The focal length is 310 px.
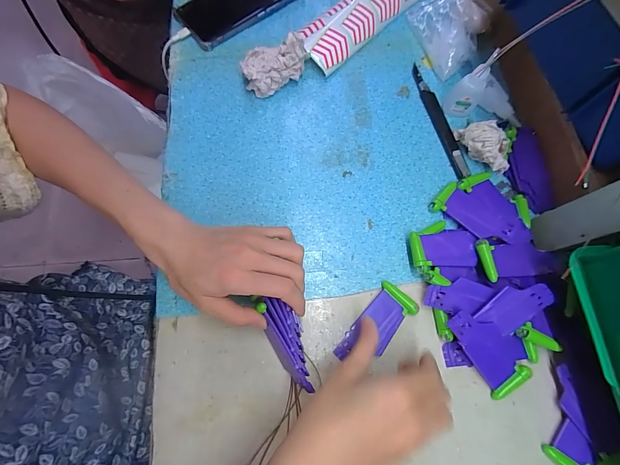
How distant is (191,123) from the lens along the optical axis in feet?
1.225

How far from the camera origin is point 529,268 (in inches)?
12.78

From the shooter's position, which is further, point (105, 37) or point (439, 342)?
point (105, 37)

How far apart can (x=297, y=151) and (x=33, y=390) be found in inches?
13.40

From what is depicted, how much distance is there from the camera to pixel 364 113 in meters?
0.388

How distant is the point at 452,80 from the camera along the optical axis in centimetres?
40.5

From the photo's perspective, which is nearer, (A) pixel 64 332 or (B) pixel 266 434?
(B) pixel 266 434

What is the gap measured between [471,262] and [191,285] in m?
0.274

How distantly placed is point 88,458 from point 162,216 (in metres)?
0.278

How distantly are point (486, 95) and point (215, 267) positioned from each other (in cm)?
37.5

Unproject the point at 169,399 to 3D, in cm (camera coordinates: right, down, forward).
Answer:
(-12.9, 15.3, 28.9)

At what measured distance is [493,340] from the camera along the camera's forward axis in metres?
0.299

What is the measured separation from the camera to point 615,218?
264 millimetres

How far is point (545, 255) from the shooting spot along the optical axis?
13.13 inches

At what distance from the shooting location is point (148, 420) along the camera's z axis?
16.51 inches

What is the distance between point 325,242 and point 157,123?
32.4cm

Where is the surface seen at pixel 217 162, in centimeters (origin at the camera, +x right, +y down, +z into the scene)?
(-10.7, -8.1, 36.2)

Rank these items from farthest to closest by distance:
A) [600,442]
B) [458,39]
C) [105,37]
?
[105,37] > [458,39] > [600,442]

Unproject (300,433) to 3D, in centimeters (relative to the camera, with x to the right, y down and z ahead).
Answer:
(-0.7, 14.1, 21.9)

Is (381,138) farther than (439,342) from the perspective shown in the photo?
Yes

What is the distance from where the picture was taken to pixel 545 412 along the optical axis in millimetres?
297

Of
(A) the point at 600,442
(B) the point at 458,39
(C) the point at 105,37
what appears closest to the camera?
(A) the point at 600,442

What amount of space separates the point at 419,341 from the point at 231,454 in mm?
206
